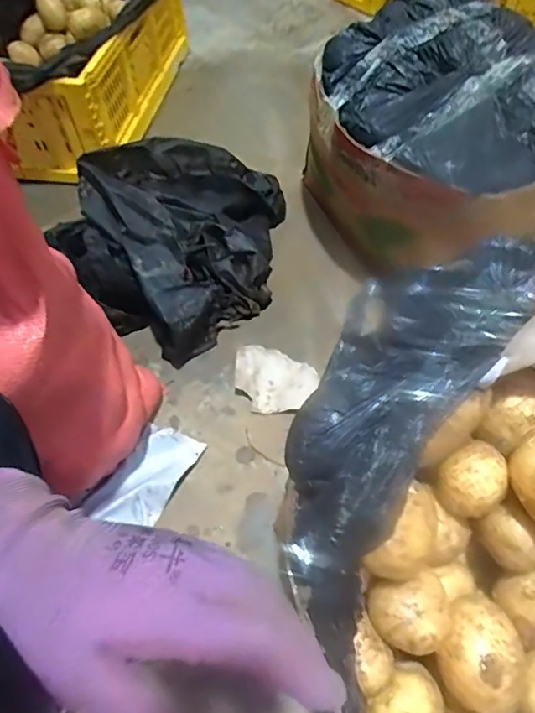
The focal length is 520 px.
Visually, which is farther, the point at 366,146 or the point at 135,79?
the point at 135,79

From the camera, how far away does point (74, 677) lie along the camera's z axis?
199mm

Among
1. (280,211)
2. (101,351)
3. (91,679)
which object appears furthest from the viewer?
(280,211)

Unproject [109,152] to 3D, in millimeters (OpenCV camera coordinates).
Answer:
(-253, -327, 836)

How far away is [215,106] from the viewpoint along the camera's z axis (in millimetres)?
1442

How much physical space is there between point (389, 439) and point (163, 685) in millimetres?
434

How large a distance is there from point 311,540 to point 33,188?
107.7 centimetres

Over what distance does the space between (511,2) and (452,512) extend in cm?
125.6

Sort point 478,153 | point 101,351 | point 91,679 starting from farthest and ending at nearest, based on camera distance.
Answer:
point 478,153
point 101,351
point 91,679

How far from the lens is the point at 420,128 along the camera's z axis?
28.07 inches

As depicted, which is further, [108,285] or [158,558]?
[108,285]

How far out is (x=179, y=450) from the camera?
75.5 centimetres

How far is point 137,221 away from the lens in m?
0.792

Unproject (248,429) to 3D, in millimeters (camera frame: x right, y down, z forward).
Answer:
(-28, 109, 786)

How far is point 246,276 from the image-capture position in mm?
877

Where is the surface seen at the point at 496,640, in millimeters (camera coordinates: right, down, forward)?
(175, 216, 397)

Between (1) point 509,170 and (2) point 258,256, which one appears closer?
(1) point 509,170

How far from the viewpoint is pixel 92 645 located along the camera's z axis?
0.198 metres

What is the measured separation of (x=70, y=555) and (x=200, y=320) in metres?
0.601

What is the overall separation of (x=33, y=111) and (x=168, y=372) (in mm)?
603

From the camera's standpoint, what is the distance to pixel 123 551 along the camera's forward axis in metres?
0.223

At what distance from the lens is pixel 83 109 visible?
1.009 meters

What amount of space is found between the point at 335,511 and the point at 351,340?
0.158 metres
